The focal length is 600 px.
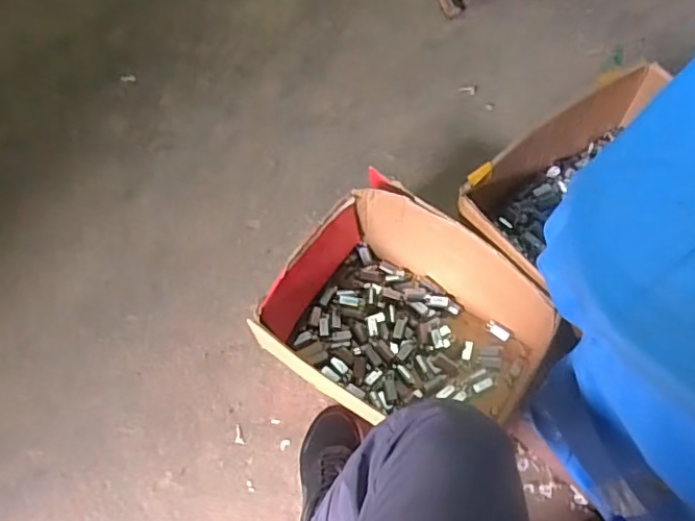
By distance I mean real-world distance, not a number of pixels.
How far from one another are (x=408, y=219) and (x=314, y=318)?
0.23 m

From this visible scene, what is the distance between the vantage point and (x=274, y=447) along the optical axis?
95.5 cm

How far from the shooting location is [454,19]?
129.7cm

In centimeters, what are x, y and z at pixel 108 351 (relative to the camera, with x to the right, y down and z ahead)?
(-40.3, 15.8, 104.8)

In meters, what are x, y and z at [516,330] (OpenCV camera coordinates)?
(0.276, 0.115, 0.947)

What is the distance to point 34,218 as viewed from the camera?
1.15 metres

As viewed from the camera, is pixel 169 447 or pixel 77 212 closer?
pixel 169 447

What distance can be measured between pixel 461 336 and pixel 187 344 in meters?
0.47

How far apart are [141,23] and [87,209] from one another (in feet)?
1.44

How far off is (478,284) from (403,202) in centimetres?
18.4

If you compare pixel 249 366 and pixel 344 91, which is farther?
pixel 344 91

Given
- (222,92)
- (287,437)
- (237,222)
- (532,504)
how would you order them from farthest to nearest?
(222,92) → (237,222) → (287,437) → (532,504)

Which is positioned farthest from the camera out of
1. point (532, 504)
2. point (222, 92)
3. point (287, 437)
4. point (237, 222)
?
point (222, 92)

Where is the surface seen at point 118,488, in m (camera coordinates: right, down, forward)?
(-0.356, 0.357, 0.942)

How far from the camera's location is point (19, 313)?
107.7 centimetres

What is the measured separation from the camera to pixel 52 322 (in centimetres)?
107.2

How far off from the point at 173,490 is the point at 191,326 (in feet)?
0.89

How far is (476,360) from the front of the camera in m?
0.96

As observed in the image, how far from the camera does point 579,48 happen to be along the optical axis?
121.0 cm

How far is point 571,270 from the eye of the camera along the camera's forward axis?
373 mm

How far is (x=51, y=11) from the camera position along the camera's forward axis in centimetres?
135.4

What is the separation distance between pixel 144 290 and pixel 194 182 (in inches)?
9.00
